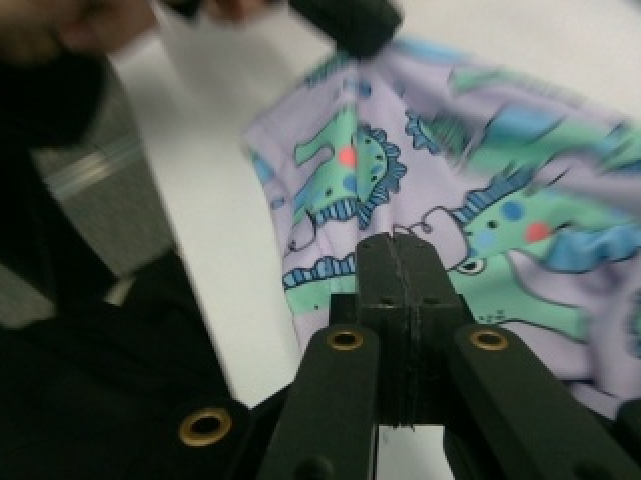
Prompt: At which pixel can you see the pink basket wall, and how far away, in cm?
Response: pink basket wall not visible

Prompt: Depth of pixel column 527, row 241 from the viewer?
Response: approx. 14.4 cm

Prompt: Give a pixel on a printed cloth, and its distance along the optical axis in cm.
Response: column 531, row 219, 14.7 cm

